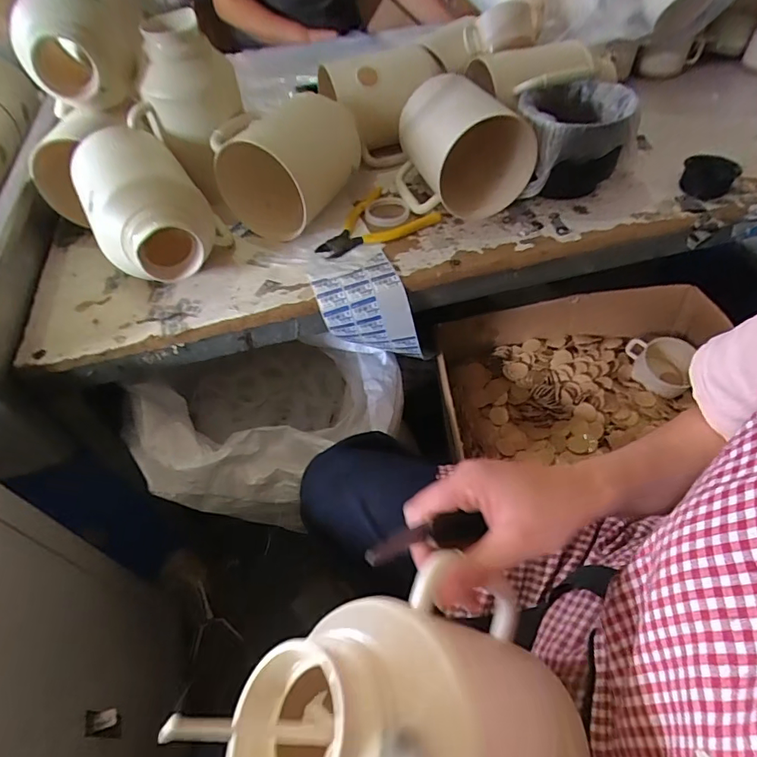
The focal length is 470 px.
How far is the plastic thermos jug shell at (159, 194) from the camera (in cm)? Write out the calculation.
Edges: (87, 136), (191, 276)
Physical size ≈ 22.3 cm
Size in the image = √((191 - 87)² + (276 - 136)²) = 174 px
Distance from the camera = focal length × physical size / size in the image = 470 × 22.3 / 174 = 60.2 cm
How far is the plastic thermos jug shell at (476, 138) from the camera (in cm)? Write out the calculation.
Edges: (414, 92), (518, 196)
Physical size ≈ 20.6 cm
Size in the image = √((518 - 414)² + (196 - 92)²) = 147 px
Distance from the camera = focal length × physical size / size in the image = 470 × 20.6 / 147 = 65.9 cm
